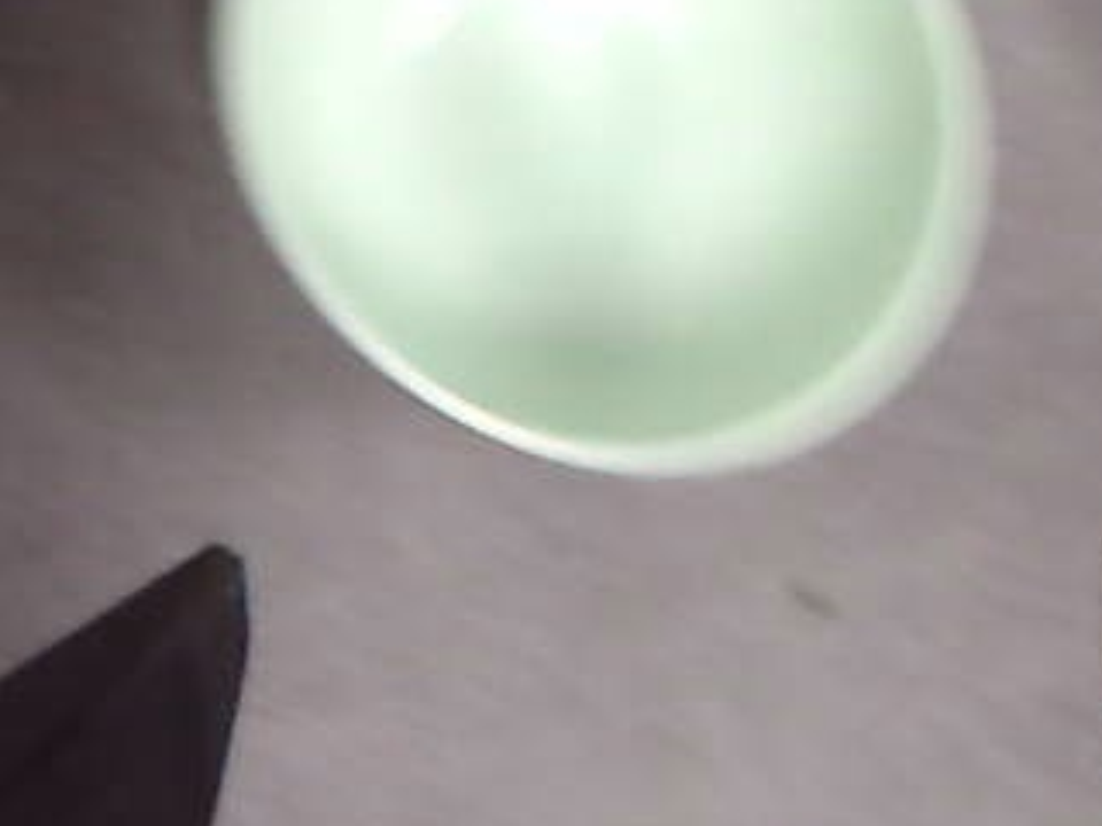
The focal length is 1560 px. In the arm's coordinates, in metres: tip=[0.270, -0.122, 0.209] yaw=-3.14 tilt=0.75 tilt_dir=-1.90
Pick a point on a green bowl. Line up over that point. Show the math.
Green bowl: pixel (600, 98)
Going straight down, the gripper lands at: (408, 690)
Error right in the picture: about 0.032 m
Error up in the picture: about 0.119 m
Picture right, in the arm's axes = (cos(yaw), sin(yaw)) = (cos(-3.14), sin(-3.14)) = (-1.000, -0.002)
Picture up, in the arm's axes = (-sin(yaw), cos(yaw)) = (0.002, -1.000)
Move = error right * picture right + error up * picture up = 0.032 * (-1.000, -0.002) + 0.119 * (0.002, -1.000) = (-0.032, -0.119) m
New position = tip + move = (0.270, -0.122) + (-0.032, -0.119) = (0.238, -0.241) m
Length of the move = sqrt((-0.032)^2 + (-0.119)^2) = 0.123 m
Already lined up (within 0.02 m)? 0.123 >= 0.02, so no
